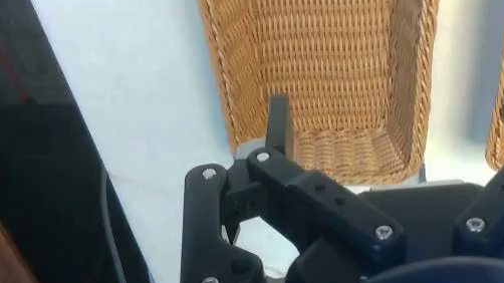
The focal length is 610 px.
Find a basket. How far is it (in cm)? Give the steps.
Pixel: (319, 13)
Edges: (211, 56), (431, 56)
Apparent span = 431 - 211 = 220 px
Real span: about 19.5 cm
Depth = focal length * real span / apparent span = 610 * 19.5 / 220 = 54.1 cm
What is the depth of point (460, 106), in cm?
65.9
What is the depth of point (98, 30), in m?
0.60
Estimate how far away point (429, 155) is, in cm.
70.9
